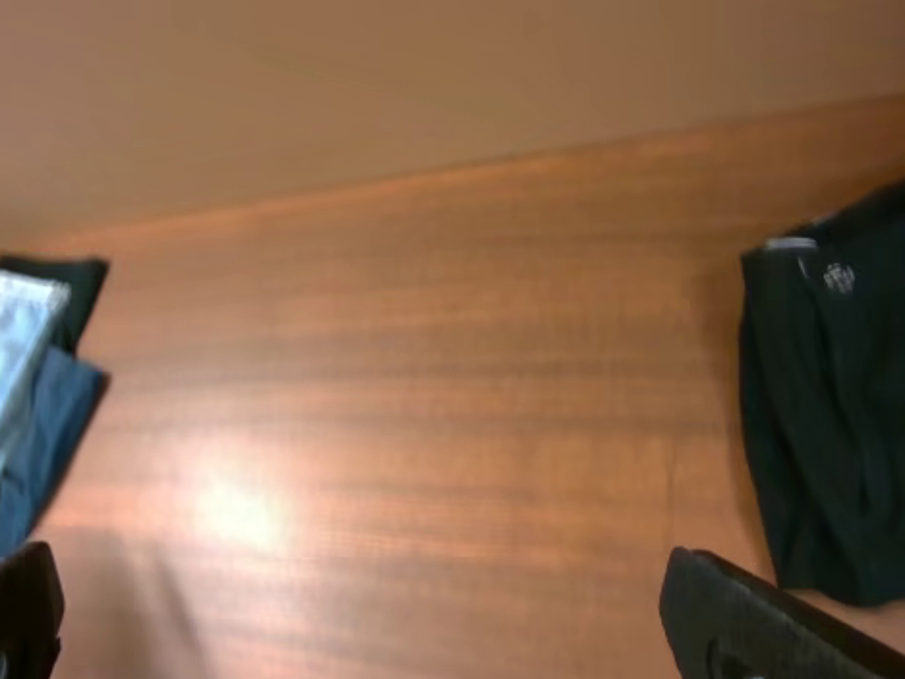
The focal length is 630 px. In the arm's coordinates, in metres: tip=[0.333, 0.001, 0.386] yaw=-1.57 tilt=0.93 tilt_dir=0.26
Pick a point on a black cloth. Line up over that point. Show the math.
Black cloth: pixel (869, 351)
Spot straight below the gripper: (564, 641)
Offset right in the image ~ 0.206 m
Offset up in the image ~ 0.159 m
Image right, in the arm's axes = (cos(yaw), sin(yaw)) = (cos(-1.57), sin(-1.57)) = (0.001, -1.000)
Image up, in the arm's axes = (-sin(yaw), cos(yaw)) = (1.000, 0.001)
Move = offset right * image right + offset up * image up = 0.206 * (0.001, -1.000) + 0.159 * (1.000, 0.001) = (0.159, -0.206) m
Goal = tip + move = (0.333, 0.001) + (0.159, -0.206) = (0.492, -0.205) m
Length of the move = sqrt(0.159**2 + (-0.206)**2) = 0.260 m
Lined up before the move (within 0.02 m)? 0.260 >= 0.02, so no
